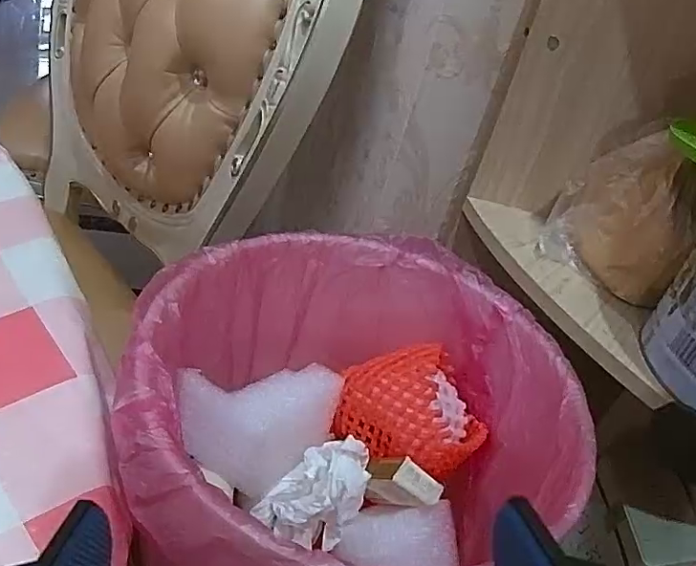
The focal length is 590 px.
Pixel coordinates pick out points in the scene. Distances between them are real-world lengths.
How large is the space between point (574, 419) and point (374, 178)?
274 mm

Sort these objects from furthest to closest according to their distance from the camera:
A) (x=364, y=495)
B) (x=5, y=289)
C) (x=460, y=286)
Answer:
(x=460, y=286), (x=364, y=495), (x=5, y=289)

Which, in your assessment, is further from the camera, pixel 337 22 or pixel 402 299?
pixel 337 22

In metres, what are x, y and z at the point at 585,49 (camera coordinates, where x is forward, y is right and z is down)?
(0.375, 0.170, -0.170)

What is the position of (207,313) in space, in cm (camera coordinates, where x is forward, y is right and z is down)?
(32.5, -7.9, 1.6)

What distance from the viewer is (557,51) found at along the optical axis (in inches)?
14.80

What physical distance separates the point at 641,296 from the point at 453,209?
0.540ft

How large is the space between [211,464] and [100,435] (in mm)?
108

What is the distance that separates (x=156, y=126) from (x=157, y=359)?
0.417 metres

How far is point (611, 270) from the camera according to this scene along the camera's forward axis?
377 mm

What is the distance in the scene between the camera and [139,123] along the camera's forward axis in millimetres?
597

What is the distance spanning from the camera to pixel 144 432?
210 mm

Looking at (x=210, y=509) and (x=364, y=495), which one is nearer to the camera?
(x=210, y=509)

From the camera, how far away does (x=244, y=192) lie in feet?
1.761

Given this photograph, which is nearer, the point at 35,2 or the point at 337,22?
the point at 337,22

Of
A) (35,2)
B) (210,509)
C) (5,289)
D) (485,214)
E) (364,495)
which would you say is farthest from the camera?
(35,2)

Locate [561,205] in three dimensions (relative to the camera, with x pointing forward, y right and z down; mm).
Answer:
(397, 151, -58)

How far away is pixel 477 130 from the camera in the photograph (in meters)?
0.436

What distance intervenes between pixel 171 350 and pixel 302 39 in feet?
1.005

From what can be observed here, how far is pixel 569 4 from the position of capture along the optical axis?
0.355 meters

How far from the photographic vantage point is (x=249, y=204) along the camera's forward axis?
549 mm

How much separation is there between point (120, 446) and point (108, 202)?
2.052 feet

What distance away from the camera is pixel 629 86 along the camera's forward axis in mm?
391
